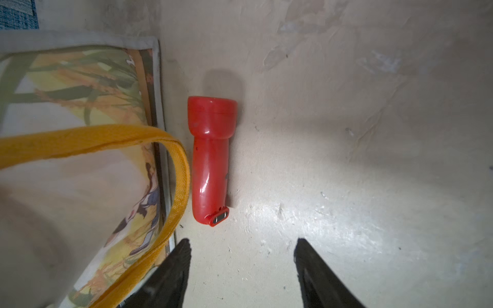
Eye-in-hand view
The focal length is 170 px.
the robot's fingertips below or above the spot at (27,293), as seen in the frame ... Above.
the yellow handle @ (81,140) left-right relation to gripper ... Left.
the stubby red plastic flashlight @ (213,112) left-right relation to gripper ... Left.
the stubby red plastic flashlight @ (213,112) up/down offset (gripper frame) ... Up by 5.1 cm.
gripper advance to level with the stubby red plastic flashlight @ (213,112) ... 8.3 cm.
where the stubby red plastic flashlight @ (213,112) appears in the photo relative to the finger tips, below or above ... Above.
